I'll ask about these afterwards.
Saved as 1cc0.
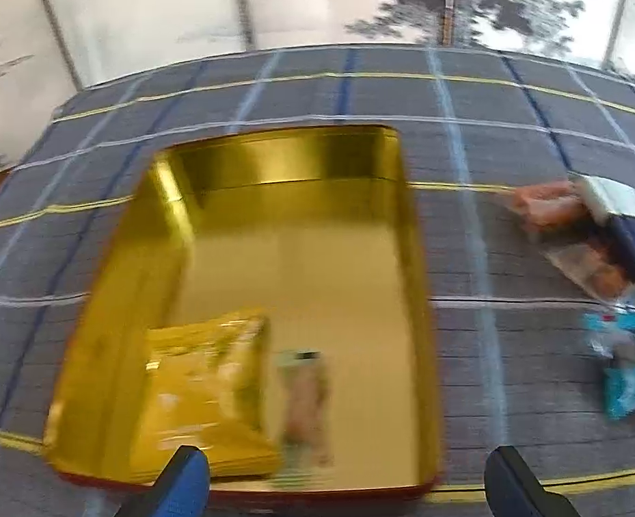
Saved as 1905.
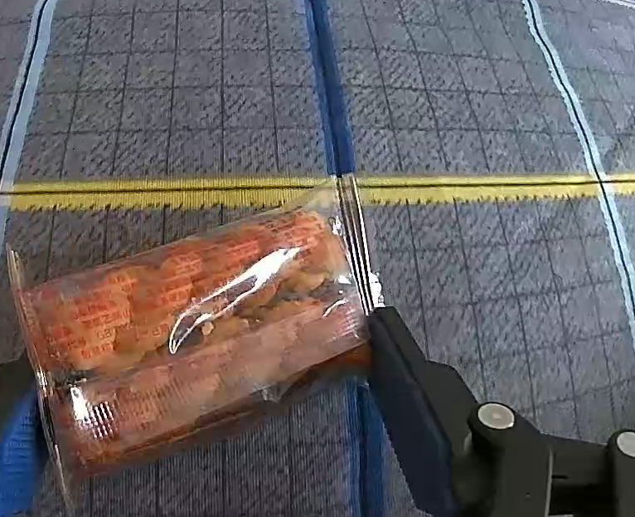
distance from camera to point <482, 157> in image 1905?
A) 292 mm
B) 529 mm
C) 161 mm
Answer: C)
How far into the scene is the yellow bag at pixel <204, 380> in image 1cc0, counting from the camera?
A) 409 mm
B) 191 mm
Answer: B)
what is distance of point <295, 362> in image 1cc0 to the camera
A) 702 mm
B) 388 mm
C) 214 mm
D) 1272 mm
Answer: C)
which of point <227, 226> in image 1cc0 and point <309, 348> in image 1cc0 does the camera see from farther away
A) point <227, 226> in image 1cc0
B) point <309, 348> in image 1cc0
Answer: A)
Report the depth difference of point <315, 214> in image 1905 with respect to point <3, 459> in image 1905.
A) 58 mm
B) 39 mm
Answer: A)
